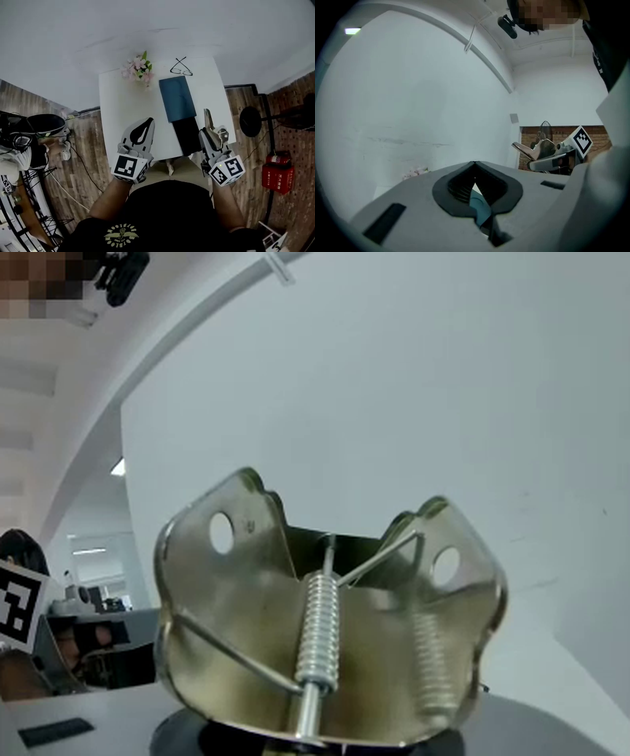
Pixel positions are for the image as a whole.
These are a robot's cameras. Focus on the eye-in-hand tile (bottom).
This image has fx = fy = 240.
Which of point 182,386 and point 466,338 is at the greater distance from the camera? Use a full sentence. As for point 182,386 and point 466,338, the farther away is point 182,386.
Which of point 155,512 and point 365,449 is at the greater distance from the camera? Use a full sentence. As for point 155,512 and point 365,449, the farther away is point 155,512.
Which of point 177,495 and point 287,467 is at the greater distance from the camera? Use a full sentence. As for point 177,495 and point 287,467, the farther away is point 177,495.
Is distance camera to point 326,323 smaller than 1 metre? yes
